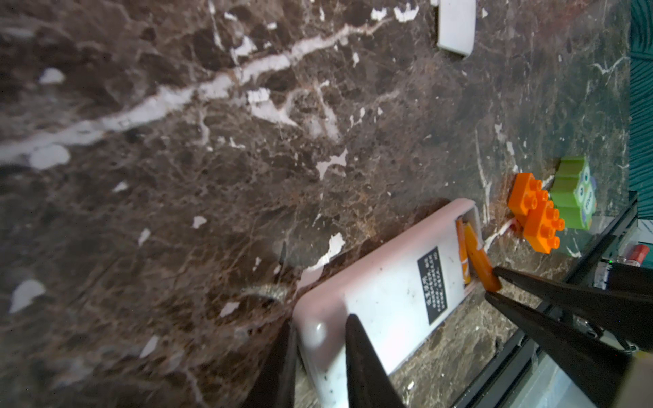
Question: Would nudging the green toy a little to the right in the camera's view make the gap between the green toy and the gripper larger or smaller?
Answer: larger

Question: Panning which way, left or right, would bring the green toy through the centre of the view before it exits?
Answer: right

